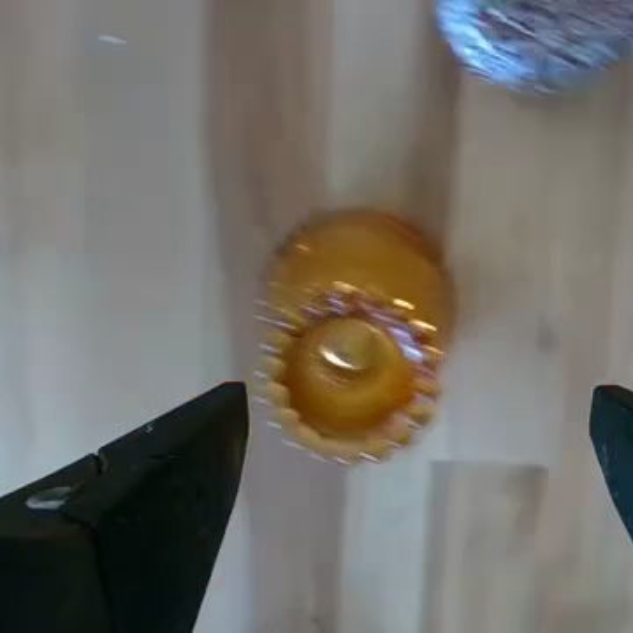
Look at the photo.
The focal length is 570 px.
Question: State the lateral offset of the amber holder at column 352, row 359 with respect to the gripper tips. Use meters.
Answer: Left 0.014 meters

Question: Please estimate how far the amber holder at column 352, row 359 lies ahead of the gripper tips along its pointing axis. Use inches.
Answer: 0.5 inches

